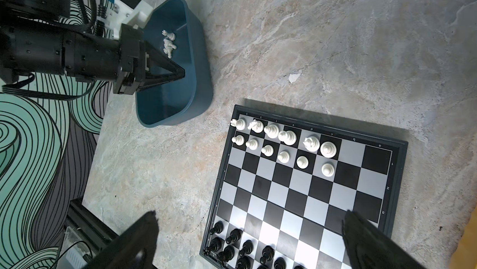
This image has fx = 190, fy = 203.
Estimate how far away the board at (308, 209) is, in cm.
26.0
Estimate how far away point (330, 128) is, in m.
0.262
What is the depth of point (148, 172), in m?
0.442
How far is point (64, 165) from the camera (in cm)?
54.7
